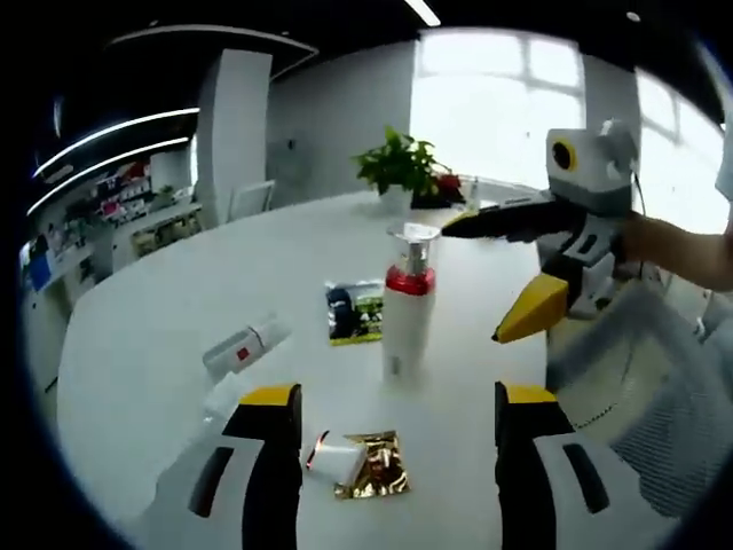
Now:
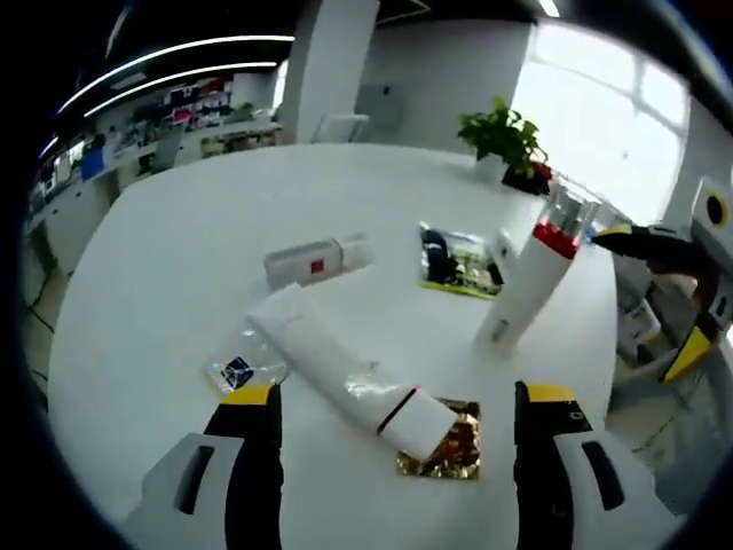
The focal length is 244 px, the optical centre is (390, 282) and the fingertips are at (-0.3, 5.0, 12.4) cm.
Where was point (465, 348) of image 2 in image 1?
[376, 387]
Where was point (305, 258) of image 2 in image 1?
[231, 350]
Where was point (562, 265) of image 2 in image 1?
[419, 301]
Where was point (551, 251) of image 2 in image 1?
[404, 294]
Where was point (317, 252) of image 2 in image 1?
[239, 343]
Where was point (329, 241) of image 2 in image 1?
[246, 330]
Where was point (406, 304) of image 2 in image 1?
[321, 365]
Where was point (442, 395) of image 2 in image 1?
[359, 432]
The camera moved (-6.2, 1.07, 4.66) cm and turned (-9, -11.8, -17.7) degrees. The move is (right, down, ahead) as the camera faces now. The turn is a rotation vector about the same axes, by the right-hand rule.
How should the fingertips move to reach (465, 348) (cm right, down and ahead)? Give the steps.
Match in image 1: (376, 387)
Lens distortion: too large to triangulate
Estimated depth ≈ 21.4 cm
Right of the camera ≈ 7.0 cm
Down from the camera ≈ 6.2 cm
Offset = (right, down, depth) - fingertips = (7.0, 6.2, 21.4) - (-0.3, 5.0, 12.4) = (7.3, 1.2, 9.0) cm
Would closing now pinch that exact spot? no
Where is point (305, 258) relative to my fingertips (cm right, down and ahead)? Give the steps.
Match in image 1: (231, 350)
Lens distortion: too large to triangulate
Estimated depth ≈ 23.2 cm
Right of the camera ≈ -8.5 cm
Down from the camera ≈ -2.4 cm
Offset = (right, down, depth) - fingertips = (-8.5, -2.4, 23.2) - (-0.3, 5.0, 12.4) = (-8.2, -7.4, 10.8) cm
Would closing now pinch that exact spot? no
